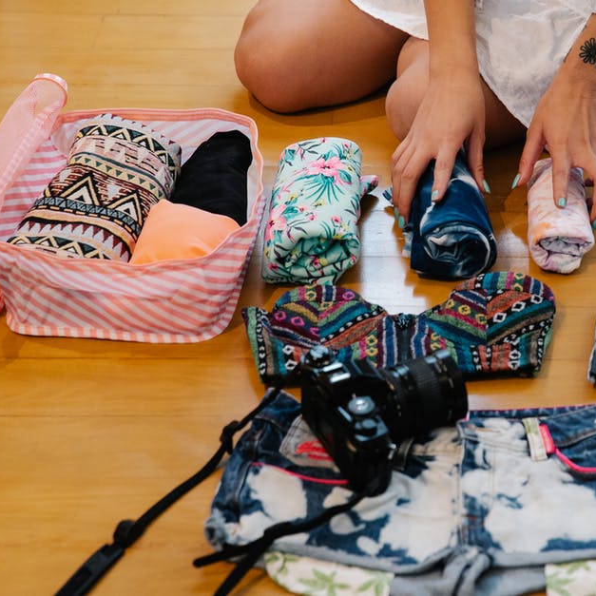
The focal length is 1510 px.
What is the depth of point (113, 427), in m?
1.50
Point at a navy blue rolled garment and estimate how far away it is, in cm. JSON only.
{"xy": [450, 227], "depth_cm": 158.7}
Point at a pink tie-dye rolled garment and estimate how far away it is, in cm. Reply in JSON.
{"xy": [557, 222], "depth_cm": 161.1}
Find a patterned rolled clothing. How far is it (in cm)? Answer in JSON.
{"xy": [102, 192], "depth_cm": 162.1}
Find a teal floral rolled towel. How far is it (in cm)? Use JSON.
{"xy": [314, 213], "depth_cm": 159.5}
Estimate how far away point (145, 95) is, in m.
1.88
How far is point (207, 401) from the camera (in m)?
1.52
